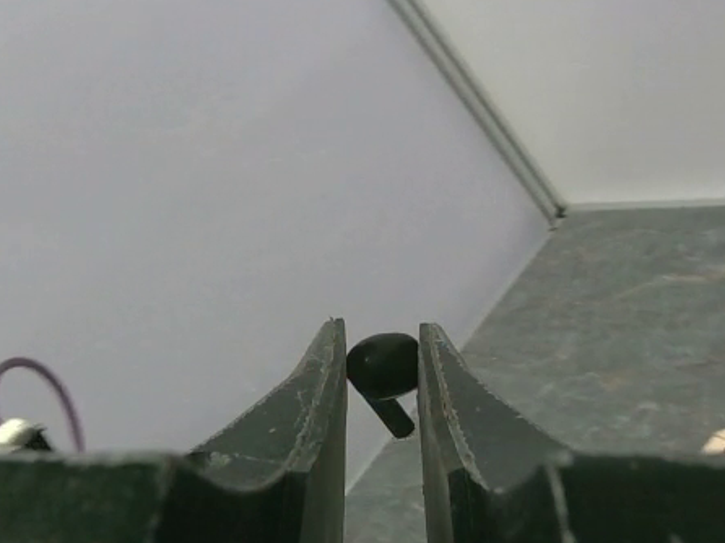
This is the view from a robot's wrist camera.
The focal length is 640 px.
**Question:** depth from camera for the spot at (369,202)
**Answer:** 88.0cm

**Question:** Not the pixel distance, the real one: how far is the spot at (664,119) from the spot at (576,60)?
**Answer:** 12.6cm

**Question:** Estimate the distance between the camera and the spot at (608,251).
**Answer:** 80.0cm

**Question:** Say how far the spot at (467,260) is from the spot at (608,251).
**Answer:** 22.1cm

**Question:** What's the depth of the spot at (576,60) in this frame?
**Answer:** 75.2cm

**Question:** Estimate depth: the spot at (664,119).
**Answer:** 72.2cm

